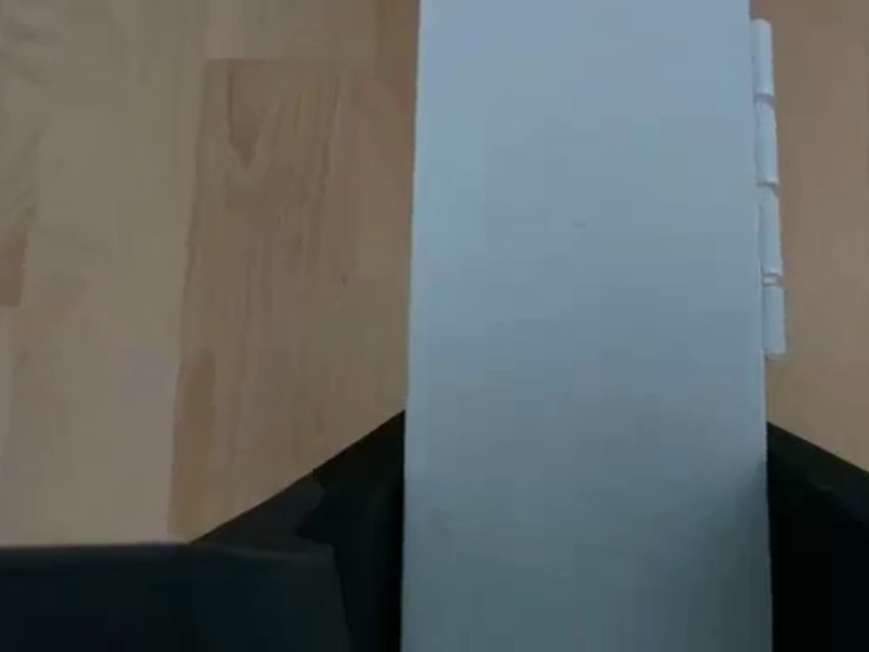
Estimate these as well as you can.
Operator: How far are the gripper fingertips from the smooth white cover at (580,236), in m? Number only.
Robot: 0.042
